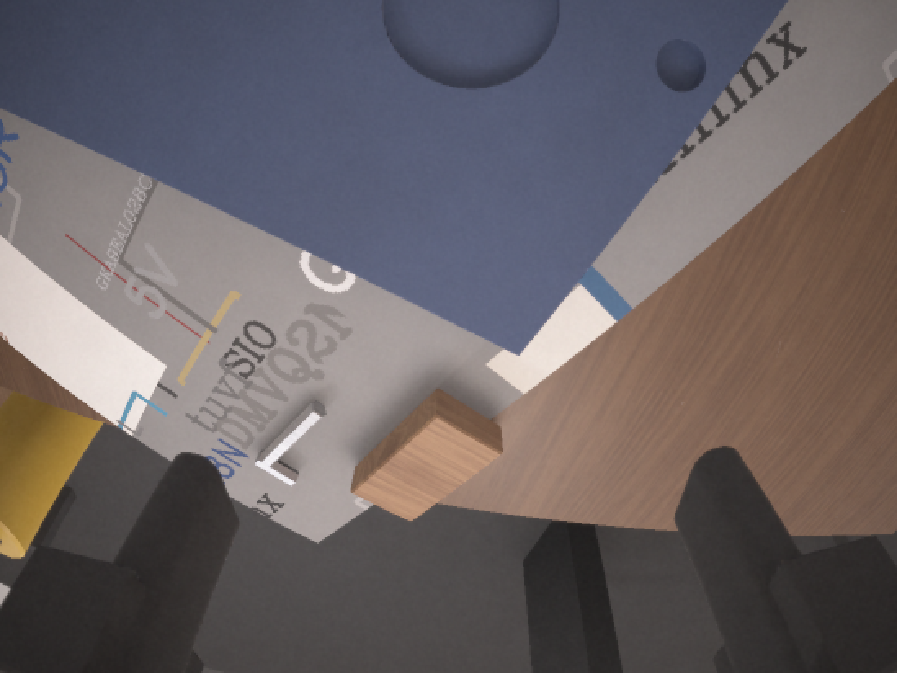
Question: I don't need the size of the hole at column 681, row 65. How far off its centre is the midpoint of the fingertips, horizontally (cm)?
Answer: 9.5

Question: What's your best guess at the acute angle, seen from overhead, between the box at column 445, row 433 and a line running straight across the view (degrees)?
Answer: 51

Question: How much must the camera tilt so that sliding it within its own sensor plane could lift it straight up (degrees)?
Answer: 56

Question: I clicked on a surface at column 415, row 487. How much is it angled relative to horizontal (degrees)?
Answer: 0

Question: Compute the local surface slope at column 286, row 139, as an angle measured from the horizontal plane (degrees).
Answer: 0

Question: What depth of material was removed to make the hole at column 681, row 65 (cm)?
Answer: 0.4

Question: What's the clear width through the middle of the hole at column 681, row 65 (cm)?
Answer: 1.4

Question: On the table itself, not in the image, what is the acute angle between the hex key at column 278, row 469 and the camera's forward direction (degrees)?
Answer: 42

